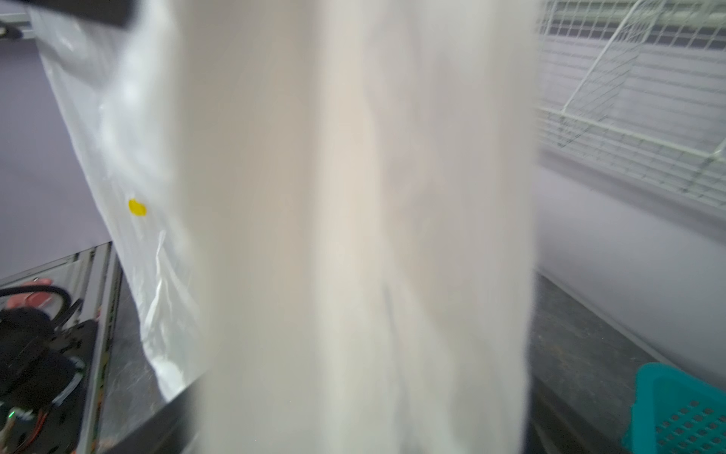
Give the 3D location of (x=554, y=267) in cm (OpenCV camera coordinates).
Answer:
(36.4, 8.9, 49.4)

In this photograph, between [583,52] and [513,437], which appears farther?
[583,52]

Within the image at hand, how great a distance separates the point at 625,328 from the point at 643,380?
0.687 ft

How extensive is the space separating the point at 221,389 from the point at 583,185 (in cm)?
52.7

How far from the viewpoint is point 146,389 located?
14.64 inches

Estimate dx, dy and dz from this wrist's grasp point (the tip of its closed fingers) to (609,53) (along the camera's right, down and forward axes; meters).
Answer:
(0.314, -0.250, 0.234)

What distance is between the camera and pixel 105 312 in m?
0.465

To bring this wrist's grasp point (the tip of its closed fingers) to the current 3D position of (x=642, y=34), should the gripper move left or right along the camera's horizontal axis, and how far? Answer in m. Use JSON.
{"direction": "right", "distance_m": 0.318}

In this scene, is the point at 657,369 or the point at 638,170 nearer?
the point at 657,369

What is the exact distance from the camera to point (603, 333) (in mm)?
405

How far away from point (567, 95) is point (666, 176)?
0.515ft

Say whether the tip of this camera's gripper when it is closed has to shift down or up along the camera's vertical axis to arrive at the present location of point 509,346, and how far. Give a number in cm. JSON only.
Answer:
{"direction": "down", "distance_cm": 10.1}

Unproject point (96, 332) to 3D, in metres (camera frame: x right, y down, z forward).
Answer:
(-0.465, 0.184, 0.438)

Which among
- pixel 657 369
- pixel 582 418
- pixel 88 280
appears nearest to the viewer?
pixel 582 418

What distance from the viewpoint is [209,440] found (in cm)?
7.9

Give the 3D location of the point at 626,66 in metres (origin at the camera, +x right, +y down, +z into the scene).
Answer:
(0.325, -0.178, 0.318)

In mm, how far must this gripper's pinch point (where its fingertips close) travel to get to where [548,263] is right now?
546

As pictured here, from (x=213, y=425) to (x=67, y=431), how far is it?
0.472 m

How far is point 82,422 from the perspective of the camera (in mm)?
346

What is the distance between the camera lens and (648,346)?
397mm

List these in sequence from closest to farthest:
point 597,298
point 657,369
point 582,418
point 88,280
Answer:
point 582,418, point 657,369, point 597,298, point 88,280

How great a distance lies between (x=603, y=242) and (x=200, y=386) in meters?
0.552

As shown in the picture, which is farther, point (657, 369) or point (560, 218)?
point (560, 218)

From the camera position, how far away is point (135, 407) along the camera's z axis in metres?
0.356

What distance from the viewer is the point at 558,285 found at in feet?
1.563

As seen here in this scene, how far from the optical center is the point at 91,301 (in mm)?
483

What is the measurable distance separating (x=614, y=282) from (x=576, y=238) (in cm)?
8.1
